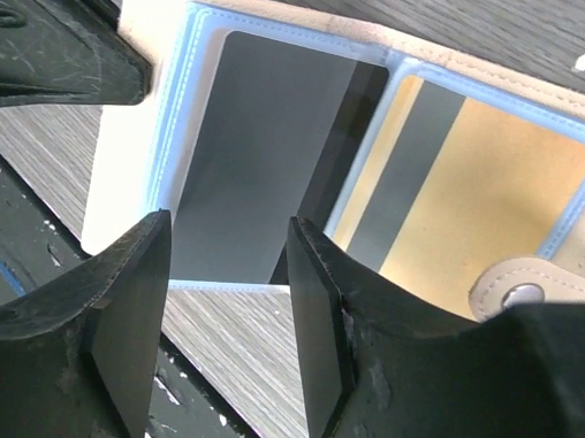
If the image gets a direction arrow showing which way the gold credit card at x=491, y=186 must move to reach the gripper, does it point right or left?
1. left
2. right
1.
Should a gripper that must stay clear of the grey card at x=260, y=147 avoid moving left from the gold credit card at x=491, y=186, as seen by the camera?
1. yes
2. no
1.
